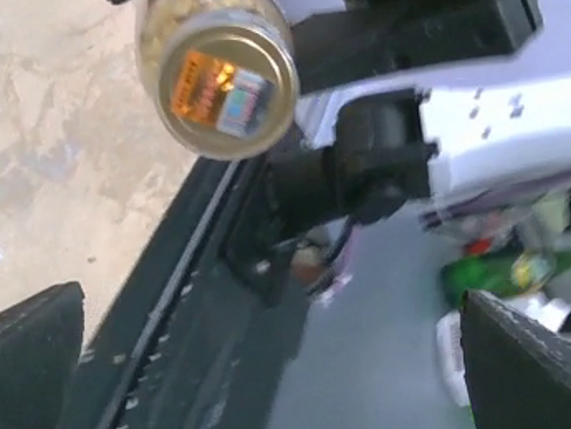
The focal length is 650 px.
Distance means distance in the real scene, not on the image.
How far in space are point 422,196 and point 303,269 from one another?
136 mm

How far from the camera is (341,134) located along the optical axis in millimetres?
495

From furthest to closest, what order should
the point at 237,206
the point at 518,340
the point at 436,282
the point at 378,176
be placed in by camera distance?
the point at 436,282
the point at 237,206
the point at 378,176
the point at 518,340

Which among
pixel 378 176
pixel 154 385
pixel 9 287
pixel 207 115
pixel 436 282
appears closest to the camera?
pixel 207 115

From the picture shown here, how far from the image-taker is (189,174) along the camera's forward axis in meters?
0.48

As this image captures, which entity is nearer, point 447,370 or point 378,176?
point 378,176

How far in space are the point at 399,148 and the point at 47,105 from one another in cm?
23.8

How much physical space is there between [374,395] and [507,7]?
0.48m

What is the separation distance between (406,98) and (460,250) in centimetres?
52.0

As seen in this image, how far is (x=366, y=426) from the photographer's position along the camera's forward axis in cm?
58.6

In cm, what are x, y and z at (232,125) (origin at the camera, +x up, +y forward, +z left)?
(2.5, 18.1, 1.5)

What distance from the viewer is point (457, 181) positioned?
472 millimetres

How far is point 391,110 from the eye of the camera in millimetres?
479

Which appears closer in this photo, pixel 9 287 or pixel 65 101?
pixel 9 287

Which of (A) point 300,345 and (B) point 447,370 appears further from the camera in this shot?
(B) point 447,370

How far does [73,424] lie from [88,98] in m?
0.20

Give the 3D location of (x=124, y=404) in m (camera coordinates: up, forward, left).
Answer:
(-0.108, 0.373, 0.091)

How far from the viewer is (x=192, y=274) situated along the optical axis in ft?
1.49

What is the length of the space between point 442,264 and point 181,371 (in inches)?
21.48

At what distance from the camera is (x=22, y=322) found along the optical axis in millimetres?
117

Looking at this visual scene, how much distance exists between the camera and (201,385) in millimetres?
425

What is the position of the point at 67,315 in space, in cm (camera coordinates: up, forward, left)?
(-2.1, 13.9, 4.6)

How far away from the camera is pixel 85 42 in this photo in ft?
1.40
